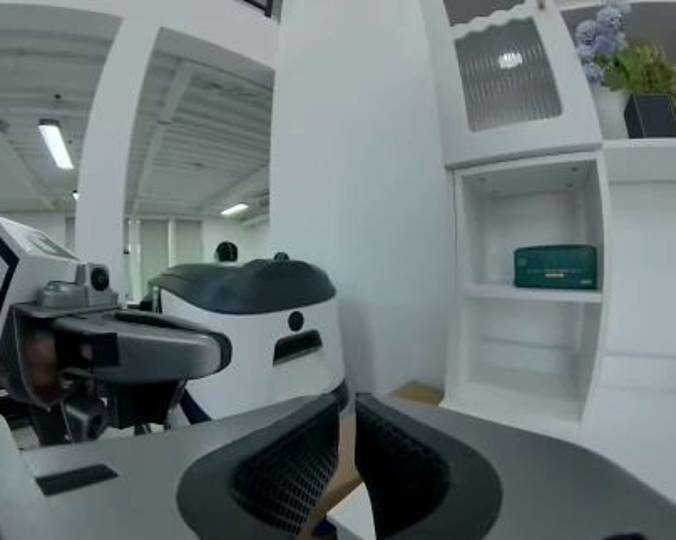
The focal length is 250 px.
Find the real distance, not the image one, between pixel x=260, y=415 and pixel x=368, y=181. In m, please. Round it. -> 0.96
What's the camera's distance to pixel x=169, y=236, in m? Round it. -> 5.61
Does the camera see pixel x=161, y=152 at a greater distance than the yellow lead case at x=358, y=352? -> Yellow lead case not visible.
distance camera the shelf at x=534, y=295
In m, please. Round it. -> 0.38
